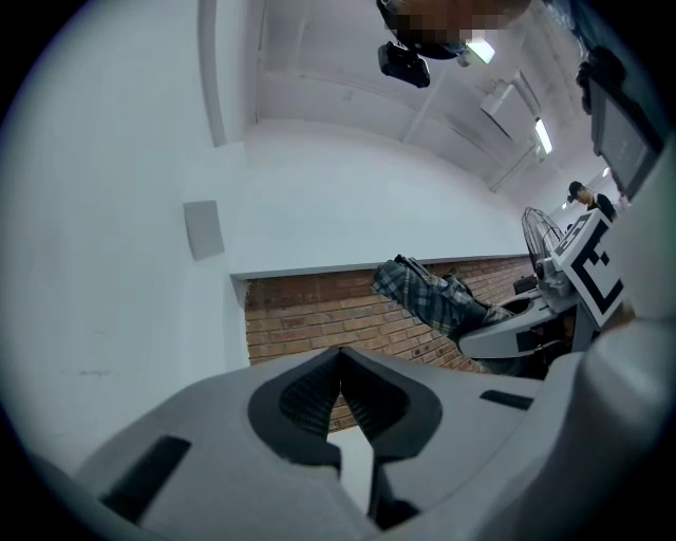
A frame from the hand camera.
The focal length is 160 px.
Question: What is the depth value of the point at (439, 191), in cm?
Answer: Around 131.7 cm.

Question: What is the depth value of the point at (304, 334), in cm?
Answer: Around 71.8 cm.

Question: What is the depth value of the point at (223, 228), in cm?
Answer: Around 54.9 cm.

